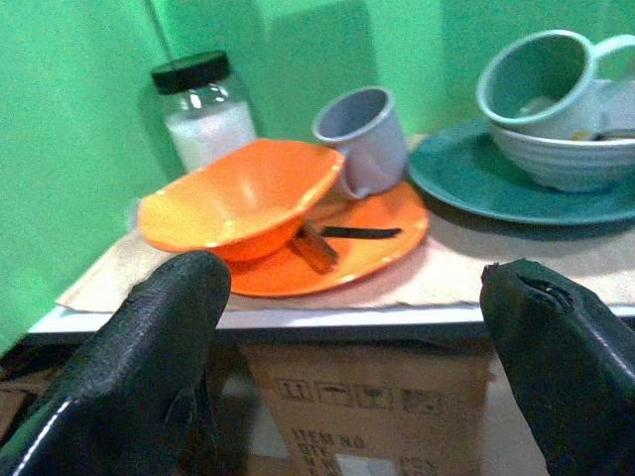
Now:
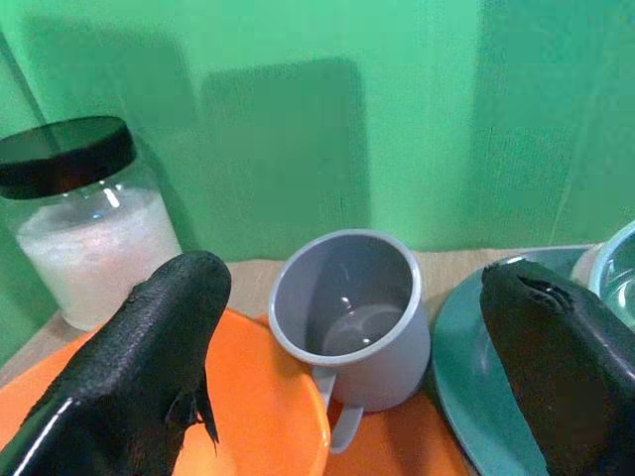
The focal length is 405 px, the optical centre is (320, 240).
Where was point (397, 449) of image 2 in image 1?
[384, 203]
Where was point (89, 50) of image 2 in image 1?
[202, 8]
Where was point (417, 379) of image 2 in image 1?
[396, 166]
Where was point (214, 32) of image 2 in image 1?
out of view
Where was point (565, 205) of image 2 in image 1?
hidden
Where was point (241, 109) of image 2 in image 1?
[293, 38]
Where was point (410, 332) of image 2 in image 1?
[384, 124]
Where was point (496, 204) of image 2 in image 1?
[466, 91]
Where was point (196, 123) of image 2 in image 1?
[265, 51]
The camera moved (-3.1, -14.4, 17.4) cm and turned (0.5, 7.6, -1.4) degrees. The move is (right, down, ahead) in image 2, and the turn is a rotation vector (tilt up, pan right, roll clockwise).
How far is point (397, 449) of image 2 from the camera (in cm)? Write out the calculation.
Same point in image 1: (384, 203)
Lens distortion: small
Without the rotation = (384, 203) rotated by (-0.5, -7.6, 1.4) degrees = (331, 208)
Disparity in y = 208 - 449 = -241 px
Pixels from centre = 208 - 240 = -32 px
Depth = (focal length * move down - pixels from centre * move ahead) / disparity = (405 * (-14.4) - (-32) * 17.4) / (-241) = (-5832 - (-556.8)) / (-241) = -5275.2 / (-241) = 21.9 cm
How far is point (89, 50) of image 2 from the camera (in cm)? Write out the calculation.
Same point in image 1: (202, 8)
Lens distortion: small
Without the rotation = (202, 8) rotated by (-0.5, -7.6, 1.4) degrees = (148, -2)
Disparity in x = 148 - 89 = 59 px
Pixels from centre = 148 - 320 = -172 px
Depth = (focal length * move right - pixels from centre * move ahead) / disparity = (405 * (-3.1) - (-172) * 17.4) / 59 = (-1255.5 - (-2992.8)) / 59 = 1737.3 / 59 = 29.4 cm
